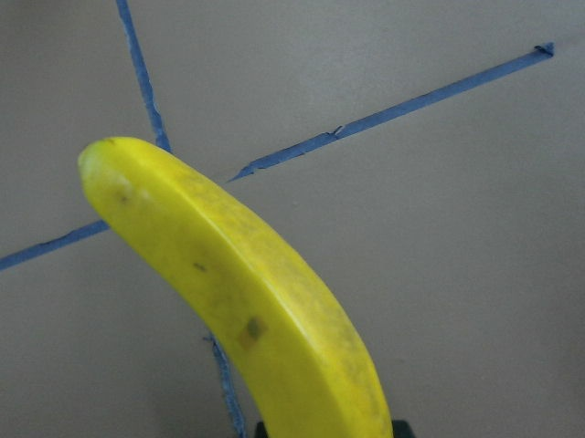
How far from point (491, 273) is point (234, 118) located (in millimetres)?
220

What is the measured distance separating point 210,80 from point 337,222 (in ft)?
0.539

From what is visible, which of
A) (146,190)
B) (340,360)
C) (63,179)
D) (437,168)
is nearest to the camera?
(340,360)

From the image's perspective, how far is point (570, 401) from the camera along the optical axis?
244 millimetres

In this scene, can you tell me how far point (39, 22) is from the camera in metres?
0.404

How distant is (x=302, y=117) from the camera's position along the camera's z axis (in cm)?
33.0

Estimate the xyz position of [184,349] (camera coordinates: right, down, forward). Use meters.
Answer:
(-0.073, 0.089, 0.283)

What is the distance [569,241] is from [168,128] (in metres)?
0.302

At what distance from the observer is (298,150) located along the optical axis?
1.052ft

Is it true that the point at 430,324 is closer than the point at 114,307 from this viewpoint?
Yes

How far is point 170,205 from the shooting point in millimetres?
136

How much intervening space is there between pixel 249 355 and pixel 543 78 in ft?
1.018

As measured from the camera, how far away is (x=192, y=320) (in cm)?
28.9

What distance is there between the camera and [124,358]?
11.27 inches

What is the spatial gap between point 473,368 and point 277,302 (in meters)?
0.190

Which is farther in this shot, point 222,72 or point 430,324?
point 222,72

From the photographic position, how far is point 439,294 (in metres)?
0.273

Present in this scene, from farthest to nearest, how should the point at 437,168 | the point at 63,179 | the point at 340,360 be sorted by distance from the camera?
1. the point at 63,179
2. the point at 437,168
3. the point at 340,360

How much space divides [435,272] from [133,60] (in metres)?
0.306

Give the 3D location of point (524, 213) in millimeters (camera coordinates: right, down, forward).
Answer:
(155, -3, 283)

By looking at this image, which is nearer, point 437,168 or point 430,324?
point 430,324

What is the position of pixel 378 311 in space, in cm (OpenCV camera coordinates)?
(5.5, 6.1, 27.5)

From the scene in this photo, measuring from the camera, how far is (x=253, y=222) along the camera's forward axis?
14.1 cm
